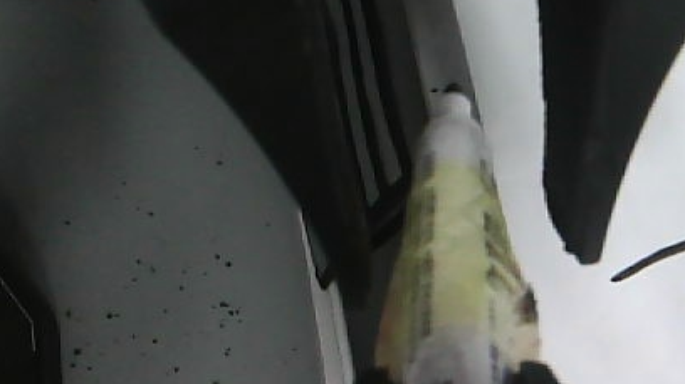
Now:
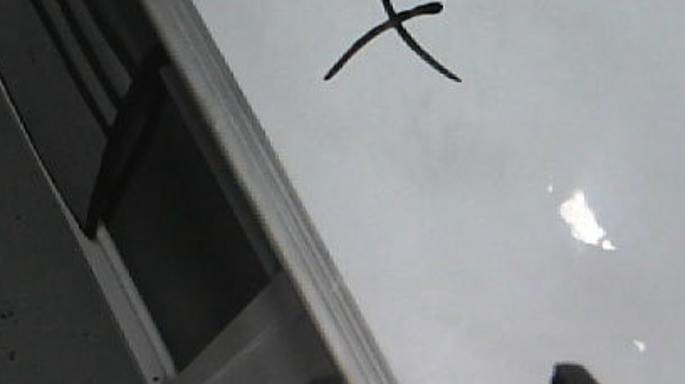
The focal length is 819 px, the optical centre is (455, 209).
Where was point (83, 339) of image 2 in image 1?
[290, 353]
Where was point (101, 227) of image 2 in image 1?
[334, 283]
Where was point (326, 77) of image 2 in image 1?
[614, 279]
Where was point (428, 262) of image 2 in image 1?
out of view
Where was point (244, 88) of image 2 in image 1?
[519, 261]
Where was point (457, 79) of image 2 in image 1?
out of view
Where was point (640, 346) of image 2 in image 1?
out of view
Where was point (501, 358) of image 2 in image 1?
out of view
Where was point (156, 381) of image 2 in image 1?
out of view
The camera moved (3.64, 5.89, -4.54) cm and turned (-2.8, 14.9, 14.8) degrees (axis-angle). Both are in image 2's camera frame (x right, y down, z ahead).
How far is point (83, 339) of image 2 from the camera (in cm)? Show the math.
Match in image 1: (290, 353)
Lens distortion: small
With the camera's turn undone = (290, 353) rotated by (2.8, -14.9, -14.8) degrees = (98, 392)
Shift in y = 392 - 339 = 53 px
Pixels from centre = 392 - 209 = 183 px
Depth = (focal length * move down - pixels from centre * move ahead) / shift = (819 * 5.89 - 183 * (-4.54)) / 53 = (4823.91 - (-830.82)) / 53 = 5654.73 / 53 = 106.7 cm
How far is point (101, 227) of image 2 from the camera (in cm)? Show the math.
Match in image 1: (334, 283)
Lens distortion: small
With the camera's turn undone = (334, 283) rotated by (2.8, -14.9, -14.8) degrees = (126, 306)
Shift in y = 306 - 227 = 79 px
Pixels from centre = 306 - 209 = 97 px
Depth = (focal length * move down - pixels from centre * move ahead) / shift = (819 * 5.89 - 97 * (-4.54)) / 79 = (4823.91 - (-440.38)) / 79 = 5264.29 / 79 = 66.6 cm
